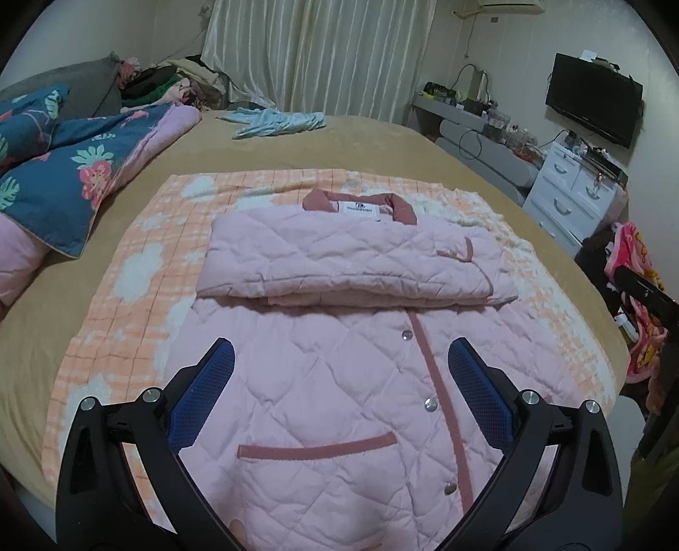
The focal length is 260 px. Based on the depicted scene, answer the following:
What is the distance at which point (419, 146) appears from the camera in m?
1.19

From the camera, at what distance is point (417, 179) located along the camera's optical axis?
0.80 metres

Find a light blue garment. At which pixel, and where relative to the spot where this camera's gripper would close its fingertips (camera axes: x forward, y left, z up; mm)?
[275,120], offset (886, 285, 707)

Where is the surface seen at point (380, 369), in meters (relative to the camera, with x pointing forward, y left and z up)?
(0.267, -0.045, -0.108)

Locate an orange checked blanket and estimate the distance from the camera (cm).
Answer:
[140, 271], 35.5 cm

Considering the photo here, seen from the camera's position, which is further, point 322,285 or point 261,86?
point 261,86

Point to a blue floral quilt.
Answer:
(63,156)

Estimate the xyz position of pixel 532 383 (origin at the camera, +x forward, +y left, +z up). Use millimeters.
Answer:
(262, -267, -158)

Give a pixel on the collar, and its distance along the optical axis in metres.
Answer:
(360,204), 0.554 metres

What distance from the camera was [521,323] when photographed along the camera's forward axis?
34.9 centimetres

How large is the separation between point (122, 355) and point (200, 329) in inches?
5.12

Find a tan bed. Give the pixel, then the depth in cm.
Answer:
[365, 143], 102.9 cm

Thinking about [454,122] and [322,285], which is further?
[454,122]

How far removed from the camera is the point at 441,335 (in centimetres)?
32.0

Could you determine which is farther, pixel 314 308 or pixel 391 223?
pixel 391 223

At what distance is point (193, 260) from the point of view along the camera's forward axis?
39.3cm

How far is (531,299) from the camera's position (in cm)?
42.7

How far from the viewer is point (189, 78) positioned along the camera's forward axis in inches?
54.08

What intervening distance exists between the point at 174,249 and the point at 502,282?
23.18 inches

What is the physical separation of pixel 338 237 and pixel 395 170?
57.5cm

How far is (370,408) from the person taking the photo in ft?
0.75

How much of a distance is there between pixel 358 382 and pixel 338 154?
808 millimetres

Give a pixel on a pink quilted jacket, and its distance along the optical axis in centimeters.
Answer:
(339, 381), 25.0 centimeters
